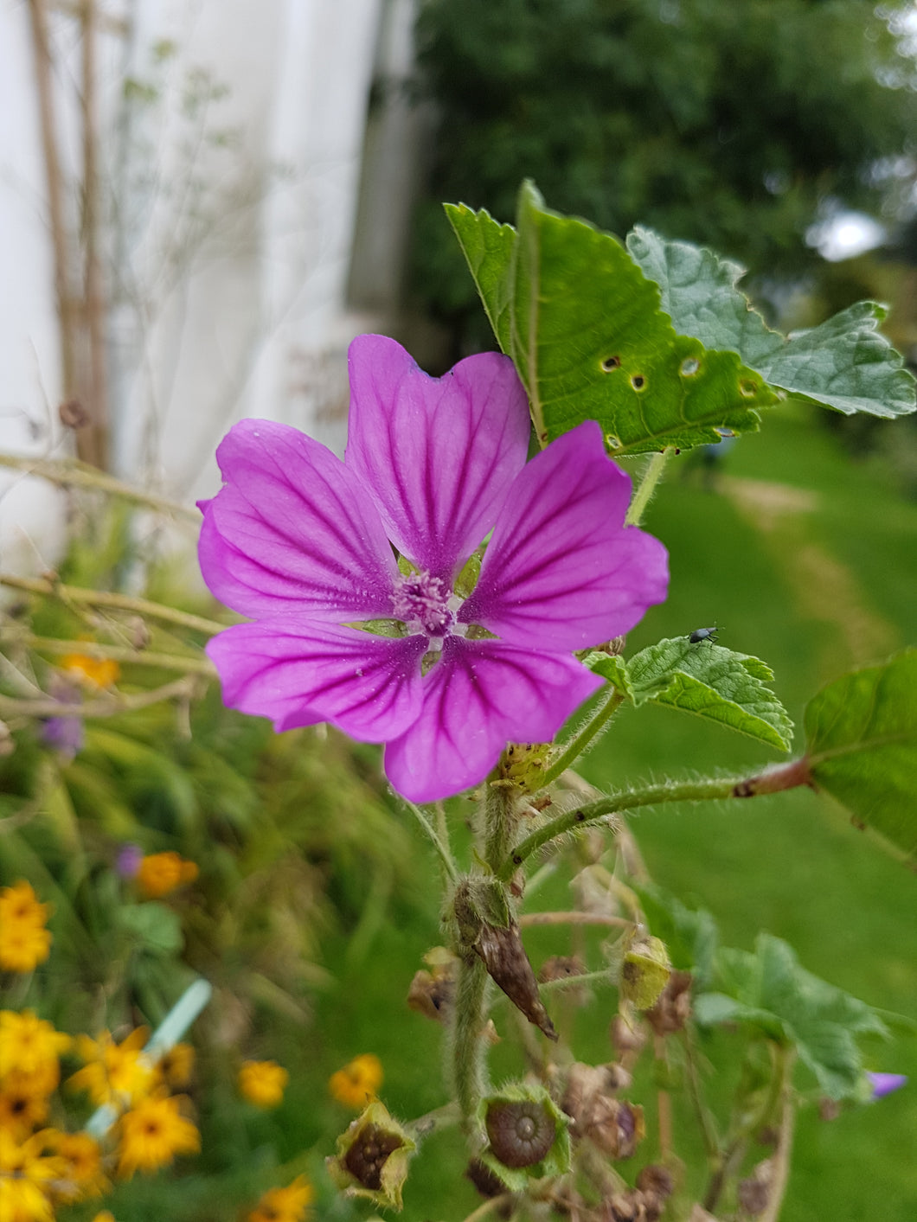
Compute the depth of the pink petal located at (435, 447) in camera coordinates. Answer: Somewhere near 13.5 cm.
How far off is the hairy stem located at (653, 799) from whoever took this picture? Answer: 11.9 cm from the camera.
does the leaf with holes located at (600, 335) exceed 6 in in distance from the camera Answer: No.
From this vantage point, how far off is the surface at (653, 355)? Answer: I'd say 11.7 cm.
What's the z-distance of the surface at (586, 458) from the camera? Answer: It's roughly 11.9 cm from the lens.
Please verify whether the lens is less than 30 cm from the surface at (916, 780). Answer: Yes.
